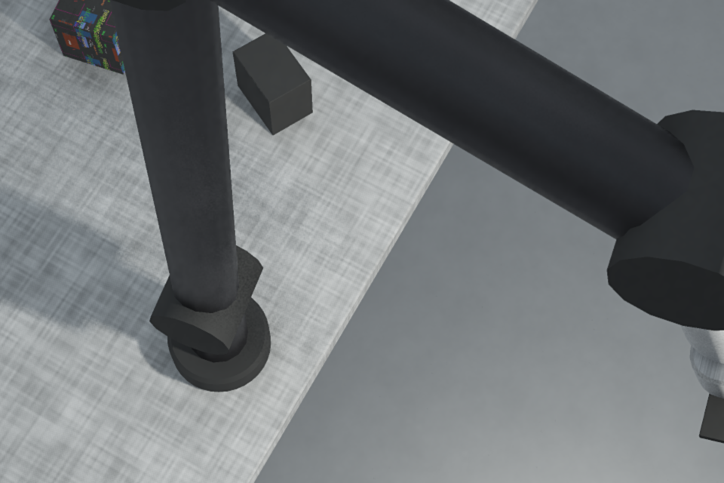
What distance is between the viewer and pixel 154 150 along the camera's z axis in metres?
0.84

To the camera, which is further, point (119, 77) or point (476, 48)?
point (119, 77)

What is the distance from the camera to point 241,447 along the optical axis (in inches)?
50.34

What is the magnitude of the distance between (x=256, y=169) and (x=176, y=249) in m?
0.40

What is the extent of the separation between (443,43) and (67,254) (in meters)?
0.82

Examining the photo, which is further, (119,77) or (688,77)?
(688,77)

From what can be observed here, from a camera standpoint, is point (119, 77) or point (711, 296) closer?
point (711, 296)

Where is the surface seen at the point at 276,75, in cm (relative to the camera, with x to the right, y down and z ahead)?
(-8.7, -17.0, 135.0)

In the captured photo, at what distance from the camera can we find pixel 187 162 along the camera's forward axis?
0.85 metres

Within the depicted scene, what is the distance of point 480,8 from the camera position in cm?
146.8

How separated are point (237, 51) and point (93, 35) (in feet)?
0.49

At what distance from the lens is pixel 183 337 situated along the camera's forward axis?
1180 millimetres

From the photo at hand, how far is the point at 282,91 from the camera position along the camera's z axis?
134.3cm

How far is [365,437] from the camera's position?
1.99 m

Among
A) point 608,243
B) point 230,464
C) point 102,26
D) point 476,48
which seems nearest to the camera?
point 476,48

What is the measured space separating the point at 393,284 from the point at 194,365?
84.2cm

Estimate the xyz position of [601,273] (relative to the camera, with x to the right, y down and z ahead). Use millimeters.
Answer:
(380, 51, 2098)

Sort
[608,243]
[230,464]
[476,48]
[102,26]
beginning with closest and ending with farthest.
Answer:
[476,48] → [230,464] → [102,26] → [608,243]

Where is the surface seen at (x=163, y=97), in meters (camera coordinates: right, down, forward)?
(-0.115, -0.083, 0.765)

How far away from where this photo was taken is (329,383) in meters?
2.02

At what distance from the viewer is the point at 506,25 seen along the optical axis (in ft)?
4.79

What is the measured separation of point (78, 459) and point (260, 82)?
0.41m

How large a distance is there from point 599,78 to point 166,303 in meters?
1.27
